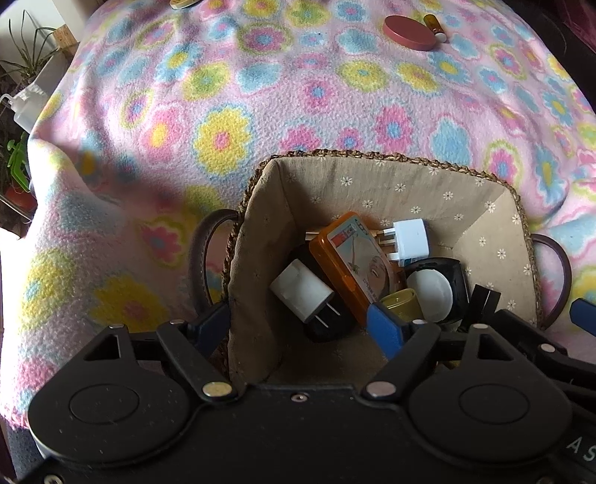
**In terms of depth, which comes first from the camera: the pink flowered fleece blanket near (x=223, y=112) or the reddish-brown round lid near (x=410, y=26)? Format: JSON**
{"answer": "pink flowered fleece blanket"}

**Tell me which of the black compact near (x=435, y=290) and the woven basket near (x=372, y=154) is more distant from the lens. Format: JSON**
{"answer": "black compact"}

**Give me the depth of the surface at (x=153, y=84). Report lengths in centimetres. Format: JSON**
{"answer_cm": 24.2}

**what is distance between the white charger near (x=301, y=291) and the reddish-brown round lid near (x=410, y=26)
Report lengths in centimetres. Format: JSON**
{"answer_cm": 36.5}

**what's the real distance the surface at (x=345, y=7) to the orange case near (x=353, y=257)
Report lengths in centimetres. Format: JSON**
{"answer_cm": 35.1}

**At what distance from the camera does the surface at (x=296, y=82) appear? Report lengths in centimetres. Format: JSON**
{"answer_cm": 22.4}

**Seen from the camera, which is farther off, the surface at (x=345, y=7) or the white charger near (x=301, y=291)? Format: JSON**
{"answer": "surface at (x=345, y=7)"}

